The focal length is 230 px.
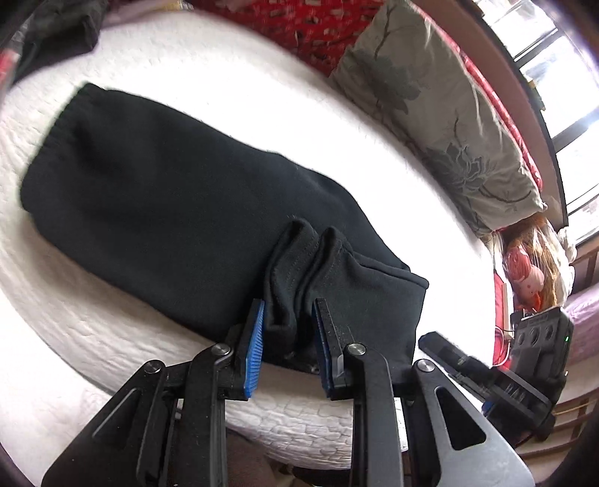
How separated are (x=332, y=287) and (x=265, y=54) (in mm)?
423

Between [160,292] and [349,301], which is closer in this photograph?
[160,292]

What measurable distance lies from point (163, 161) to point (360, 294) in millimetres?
173

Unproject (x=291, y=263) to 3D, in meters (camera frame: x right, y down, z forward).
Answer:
(0.002, 0.011, 0.154)

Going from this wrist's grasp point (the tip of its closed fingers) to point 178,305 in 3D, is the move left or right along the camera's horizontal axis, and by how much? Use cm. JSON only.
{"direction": "left", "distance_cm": 6.6}

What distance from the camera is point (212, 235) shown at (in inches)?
5.55

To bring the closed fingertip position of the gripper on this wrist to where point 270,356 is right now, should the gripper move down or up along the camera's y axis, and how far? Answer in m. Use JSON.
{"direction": "down", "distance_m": 0.036}

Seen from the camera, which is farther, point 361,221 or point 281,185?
point 361,221

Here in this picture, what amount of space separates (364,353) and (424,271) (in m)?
0.27

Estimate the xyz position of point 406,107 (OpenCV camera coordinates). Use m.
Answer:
(0.237, -0.282, 0.361)

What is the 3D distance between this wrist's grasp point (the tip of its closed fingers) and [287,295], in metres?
0.01

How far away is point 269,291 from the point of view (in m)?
0.14

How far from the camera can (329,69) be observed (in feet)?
1.33

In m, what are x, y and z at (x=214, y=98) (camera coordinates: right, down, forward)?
(-0.084, -0.167, 0.213)

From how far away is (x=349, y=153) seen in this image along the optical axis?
0.29m

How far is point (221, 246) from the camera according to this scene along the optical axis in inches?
5.60

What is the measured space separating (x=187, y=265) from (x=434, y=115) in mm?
496

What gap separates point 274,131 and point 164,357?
240 mm

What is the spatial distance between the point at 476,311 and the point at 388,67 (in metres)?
0.54

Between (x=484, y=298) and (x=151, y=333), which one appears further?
(x=484, y=298)

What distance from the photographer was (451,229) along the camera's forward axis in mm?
402

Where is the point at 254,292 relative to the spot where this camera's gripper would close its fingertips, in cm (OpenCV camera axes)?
(-2.2, -0.6, 1.5)

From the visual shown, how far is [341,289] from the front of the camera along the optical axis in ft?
0.55

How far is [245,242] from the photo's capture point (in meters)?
0.15

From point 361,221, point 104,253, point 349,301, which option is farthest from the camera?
point 361,221

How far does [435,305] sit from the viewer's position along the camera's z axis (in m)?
0.28

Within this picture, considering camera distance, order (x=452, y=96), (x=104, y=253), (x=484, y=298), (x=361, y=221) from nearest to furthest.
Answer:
(x=104, y=253) < (x=361, y=221) < (x=452, y=96) < (x=484, y=298)
